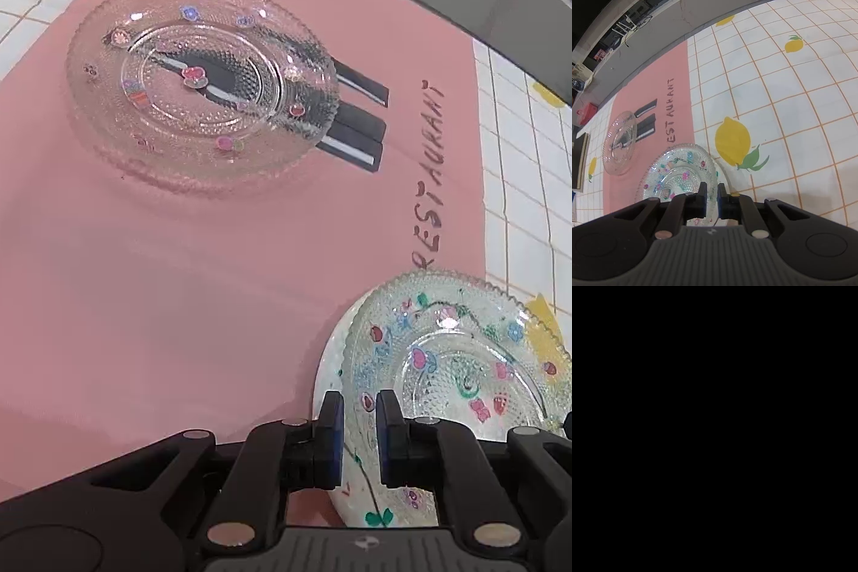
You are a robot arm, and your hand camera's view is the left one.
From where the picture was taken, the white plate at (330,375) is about 18 centimeters away.
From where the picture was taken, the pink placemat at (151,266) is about 18 centimeters away.
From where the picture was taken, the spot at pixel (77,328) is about 17 centimeters away.
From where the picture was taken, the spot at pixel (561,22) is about 105 centimeters away.
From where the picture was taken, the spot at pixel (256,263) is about 20 centimeters away.
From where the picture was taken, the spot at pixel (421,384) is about 19 centimeters away.
